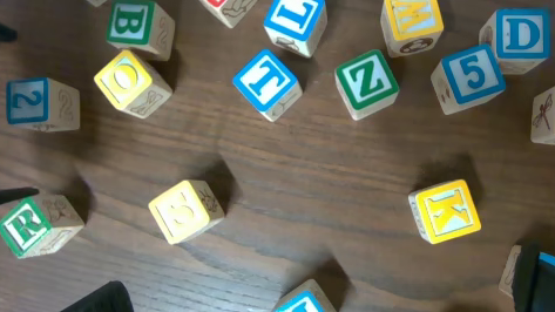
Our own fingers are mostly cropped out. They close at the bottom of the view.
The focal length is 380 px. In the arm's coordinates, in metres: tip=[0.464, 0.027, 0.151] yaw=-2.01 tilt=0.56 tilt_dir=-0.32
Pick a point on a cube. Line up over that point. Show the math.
Cube: pixel (296, 21)
Where the gripper would land: (332, 248)
Gap right in the picture ~ -0.021 m
Gap up in the picture ~ 0.139 m
Picture right, in the arm's axes = (cos(yaw), sin(yaw)) = (cos(-2.01), sin(-2.01)) = (-0.425, -0.905)
Picture up, in the arm's axes = (-sin(yaw), cos(yaw)) = (0.905, -0.425)
Move = gap right * picture right + gap up * picture up = -0.021 * (-0.425, -0.905) + 0.139 * (0.905, -0.425) = (0.135, -0.040) m
Target = tip + move = (0.464, 0.027) + (0.135, -0.040) = (0.599, -0.013) m
Distance to move = sqrt(0.135**2 + (-0.040)**2) = 0.141 m
Lined up to begin with (within 0.02 m)? 0.141 >= 0.02, so no
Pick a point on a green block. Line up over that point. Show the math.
Green block: pixel (132, 19)
Where the gripper would land: (332, 248)
Gap right in the picture ~ -0.127 m
Gap up in the picture ~ 0.146 m
Picture right, in the arm's axes = (cos(yaw), sin(yaw)) = (cos(-2.01), sin(-2.01)) = (-0.425, -0.905)
Picture up, in the arm's axes = (-sin(yaw), cos(yaw)) = (0.905, -0.425)
Move = gap right * picture right + gap up * picture up = -0.127 * (-0.425, -0.905) + 0.146 * (0.905, -0.425) = (0.186, 0.053) m
Target = tip + move = (0.464, 0.027) + (0.186, 0.053) = (0.650, 0.080) m
Distance to move = sqrt(0.186**2 + 0.053**2) = 0.193 m
Lined up to begin with (within 0.02 m)? 0.193 >= 0.02, so no
